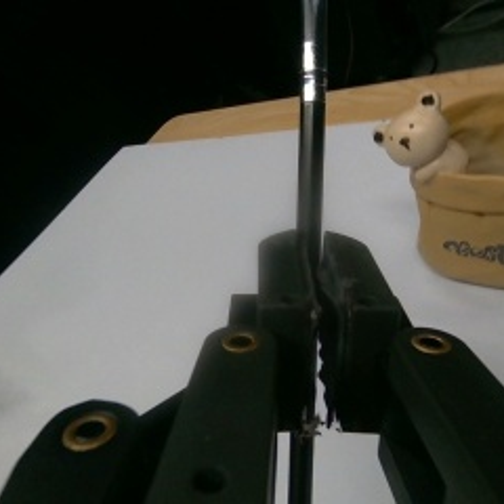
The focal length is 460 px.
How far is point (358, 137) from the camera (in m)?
0.393
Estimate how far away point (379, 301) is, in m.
0.077
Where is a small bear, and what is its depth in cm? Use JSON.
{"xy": [414, 139], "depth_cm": 19.2}
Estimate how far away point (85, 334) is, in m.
0.378
